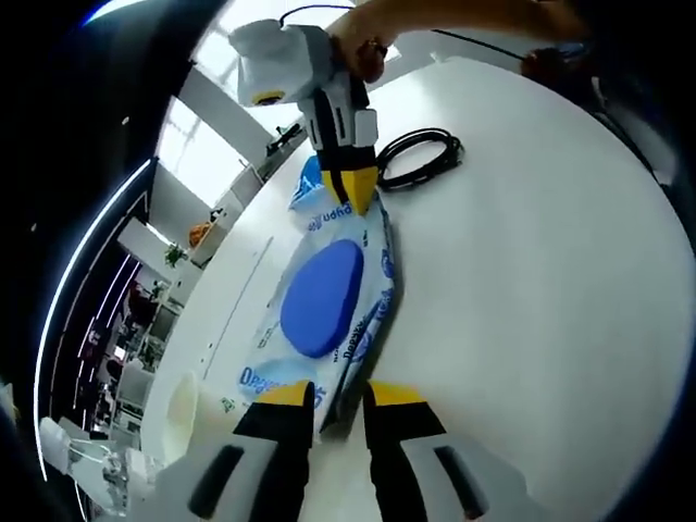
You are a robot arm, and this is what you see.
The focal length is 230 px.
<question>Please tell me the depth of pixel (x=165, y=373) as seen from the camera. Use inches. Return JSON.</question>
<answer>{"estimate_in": 20.7}</answer>
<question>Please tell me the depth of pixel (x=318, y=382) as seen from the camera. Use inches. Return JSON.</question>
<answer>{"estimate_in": 6.1}</answer>
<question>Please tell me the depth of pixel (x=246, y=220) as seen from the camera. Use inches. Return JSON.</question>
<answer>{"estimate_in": 33.2}</answer>
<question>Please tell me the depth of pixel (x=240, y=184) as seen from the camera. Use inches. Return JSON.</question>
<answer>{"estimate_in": 98.7}</answer>
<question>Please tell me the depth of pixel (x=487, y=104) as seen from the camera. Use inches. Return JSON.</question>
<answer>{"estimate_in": 10.0}</answer>
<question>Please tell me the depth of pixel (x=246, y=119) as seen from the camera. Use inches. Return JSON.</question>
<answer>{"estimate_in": 113.4}</answer>
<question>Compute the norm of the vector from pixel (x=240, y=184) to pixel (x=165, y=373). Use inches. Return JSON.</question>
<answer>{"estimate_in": 100.7}</answer>
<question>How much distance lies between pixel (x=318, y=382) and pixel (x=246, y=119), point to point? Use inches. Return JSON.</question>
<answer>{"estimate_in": 162.0}</answer>
